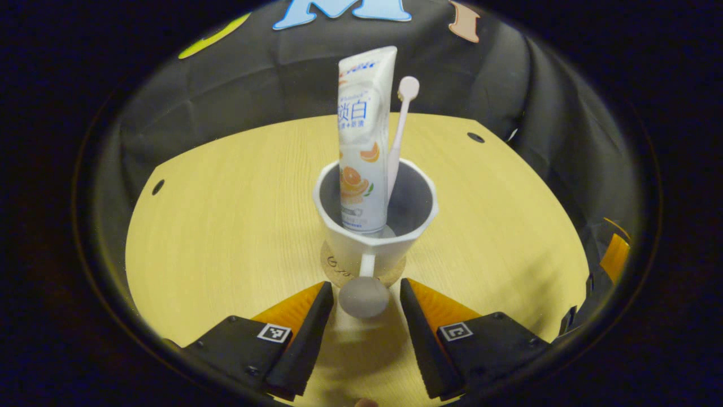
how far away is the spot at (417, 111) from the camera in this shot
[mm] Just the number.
508
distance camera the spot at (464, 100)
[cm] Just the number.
46.2
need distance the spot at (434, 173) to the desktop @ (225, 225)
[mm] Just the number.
303
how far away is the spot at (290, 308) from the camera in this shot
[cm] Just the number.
8.3
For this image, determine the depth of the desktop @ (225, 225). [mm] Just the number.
182
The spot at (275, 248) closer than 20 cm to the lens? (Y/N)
Y
